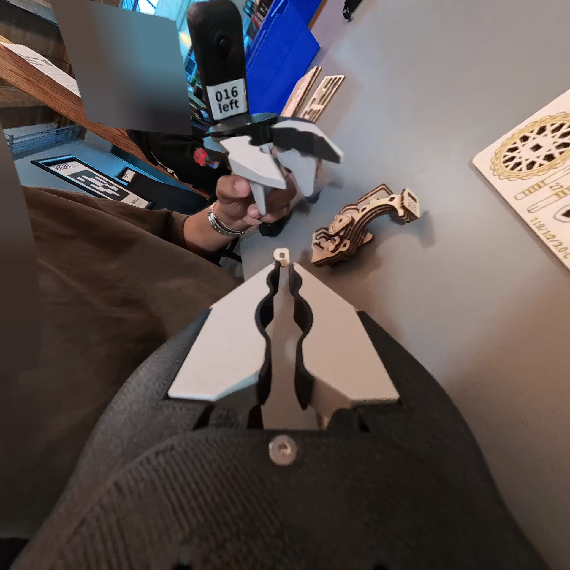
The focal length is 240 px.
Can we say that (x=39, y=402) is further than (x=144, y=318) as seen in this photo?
No

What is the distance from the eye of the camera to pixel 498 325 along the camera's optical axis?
103mm

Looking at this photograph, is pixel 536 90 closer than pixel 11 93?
Yes

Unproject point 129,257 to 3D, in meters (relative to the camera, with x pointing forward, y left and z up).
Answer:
(0.330, 0.214, 0.038)

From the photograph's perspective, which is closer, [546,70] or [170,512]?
[170,512]

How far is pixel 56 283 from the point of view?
0.26 metres

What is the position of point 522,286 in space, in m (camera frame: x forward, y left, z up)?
(0.102, -0.101, -0.001)

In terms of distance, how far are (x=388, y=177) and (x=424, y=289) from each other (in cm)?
10.7

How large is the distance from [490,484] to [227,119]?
0.32m

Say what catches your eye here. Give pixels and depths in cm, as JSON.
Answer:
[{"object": "model", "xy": [354, 231], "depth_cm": 17.4}]

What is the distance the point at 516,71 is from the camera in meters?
0.14

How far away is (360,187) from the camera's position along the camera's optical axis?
218 mm

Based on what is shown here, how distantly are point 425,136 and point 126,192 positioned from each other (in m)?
1.10

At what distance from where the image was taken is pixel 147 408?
6.1 centimetres

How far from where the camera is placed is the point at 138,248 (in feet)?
1.11

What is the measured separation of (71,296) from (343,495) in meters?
0.32

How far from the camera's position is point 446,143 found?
16.1 centimetres

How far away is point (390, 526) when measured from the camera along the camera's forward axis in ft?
0.13
